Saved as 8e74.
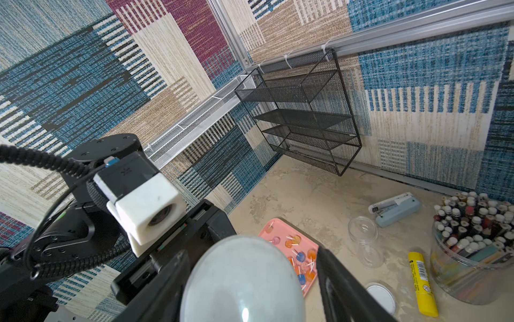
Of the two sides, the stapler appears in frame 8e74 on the right.
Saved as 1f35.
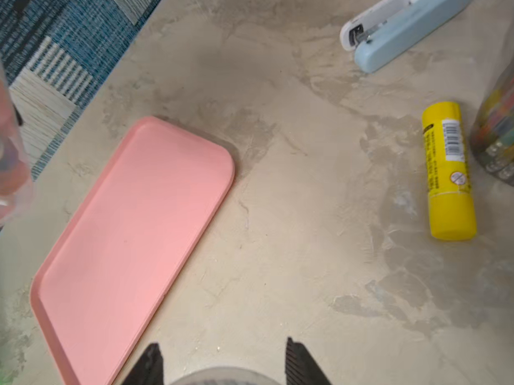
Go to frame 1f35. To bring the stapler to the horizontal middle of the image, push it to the left.
